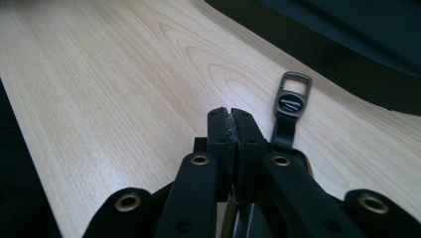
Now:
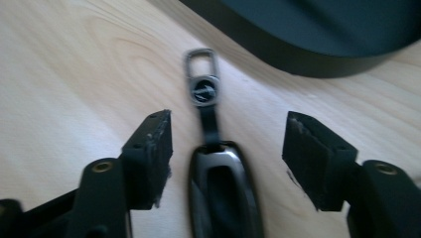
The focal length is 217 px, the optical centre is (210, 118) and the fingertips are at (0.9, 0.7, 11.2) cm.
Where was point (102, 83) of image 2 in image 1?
[196, 97]
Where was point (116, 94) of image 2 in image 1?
[208, 107]
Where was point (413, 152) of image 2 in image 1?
out of view
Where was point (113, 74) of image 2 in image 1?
[207, 91]
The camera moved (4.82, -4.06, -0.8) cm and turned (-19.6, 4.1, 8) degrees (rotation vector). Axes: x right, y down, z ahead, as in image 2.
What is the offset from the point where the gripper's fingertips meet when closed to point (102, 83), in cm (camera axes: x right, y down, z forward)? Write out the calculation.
Match in image 1: (196, 97)
Lens distortion: small
Corrected for the turn = (196, 97) rotated by (19.6, -4.1, -8) degrees = (169, 20)
Disparity in x = 169 - 102 = 67 px
Pixels from centre = 169 - 210 = -41 px
Depth = (focal length · move right - pixels from centre · move ahead) / disparity = (217 · 4.82 - (-41) · (-0.8)) / 67 = (1045.94 - 32.8) / 67 = 1013.14 / 67 = 15.1 cm
Right of the camera = (x - centre x) · depth / focal length = (102 - 210) · 15.1 / 217 = -7.5 cm
Down from the camera = (y - centre y) · depth / focal length = (83 - 118) · 15.1 / 217 = -2.4 cm
From the fingertips = (right, down, depth) - fingertips = (-7.5, -2.4, 15.1) - (0.9, 0.7, 11.2) = (-8.4, -3.1, 3.9) cm
Would closing now pinch that exact spot? no
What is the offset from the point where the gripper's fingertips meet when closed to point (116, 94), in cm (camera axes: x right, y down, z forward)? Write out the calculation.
Match in image 1: (208, 107)
Lens distortion: small
Corrected for the turn = (208, 107) rotated by (19.6, -4.1, -8) degrees = (184, 30)
Disparity in x = 184 - 116 = 68 px
Pixels from centre = 184 - 210 = -26 px
Depth = (focal length · move right - pixels from centre · move ahead) / disparity = (217 · 4.82 - (-26) · (-0.8)) / 68 = (1045.94 - 20.8) / 68 = 1025.14 / 68 = 15.1 cm
Right of the camera = (x - centre x) · depth / focal length = (116 - 210) · 15.1 / 217 = -6.5 cm
Down from the camera = (y - centre y) · depth / focal length = (94 - 118) · 15.1 / 217 = -1.7 cm
From the fingertips = (right, down, depth) - fingertips = (-6.5, -1.7, 15.1) - (0.9, 0.7, 11.2) = (-7.4, -2.4, 3.9) cm
Would closing now pinch that exact spot? no
